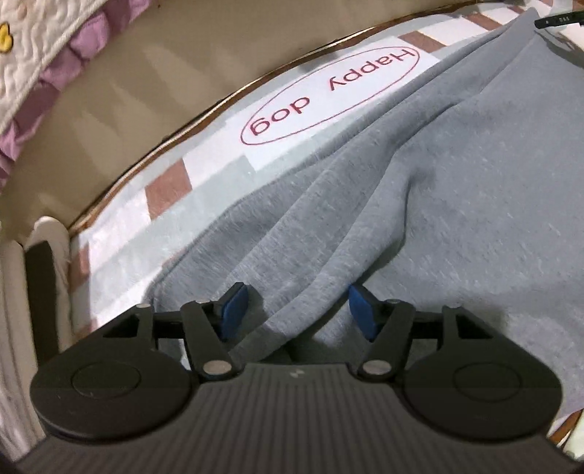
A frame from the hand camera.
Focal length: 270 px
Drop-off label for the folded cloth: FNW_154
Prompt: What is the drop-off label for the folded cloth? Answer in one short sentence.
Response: The drop-off label for the folded cloth is FNW_154.

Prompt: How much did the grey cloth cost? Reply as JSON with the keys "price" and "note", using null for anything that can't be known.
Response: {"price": null, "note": "The price can't be told from the photo."}

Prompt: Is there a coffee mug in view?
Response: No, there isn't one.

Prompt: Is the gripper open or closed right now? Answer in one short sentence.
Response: The gripper is open.

Prompt: what depth is pixel (176, 167) at
In cm, please.
Response: 33 cm

